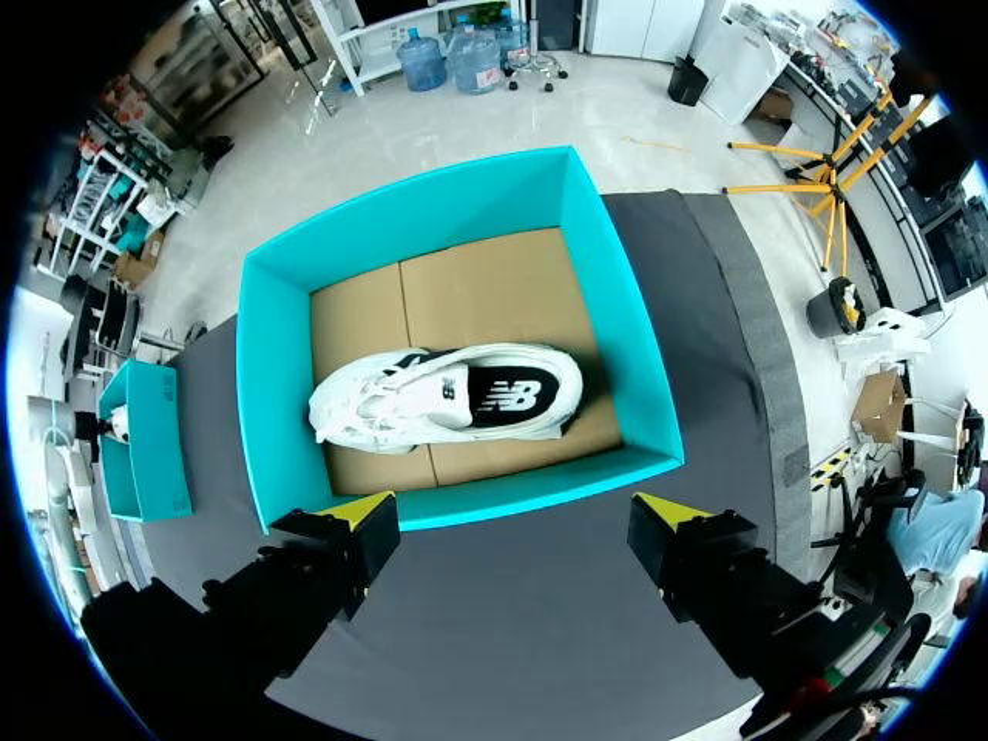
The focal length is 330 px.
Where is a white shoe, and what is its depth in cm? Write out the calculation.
Location: (389, 402)
Edges: (440, 352), (449, 443)
Size in pixels = √((449 - 440)² + (443 - 352)²) = 91 px
Physical size ≈ 7.6 cm
Depth = focal length · physical size / size in pixels = 330 · 7.6 / 91 = 27.6 cm
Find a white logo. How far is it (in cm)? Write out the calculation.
Location: (516, 397)
Edges: (487, 395), (536, 395)
Size in pixels = 536 - 487 = 49 px
Physical size ≈ 4.7 cm
Depth = focal length · physical size / size in pixels = 330 · 4.7 / 49 = 31.7 cm
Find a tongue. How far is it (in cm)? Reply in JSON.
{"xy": [437, 397], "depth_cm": 26.3}
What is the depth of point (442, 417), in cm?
26.3
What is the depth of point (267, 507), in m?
0.224
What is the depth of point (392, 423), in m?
0.269
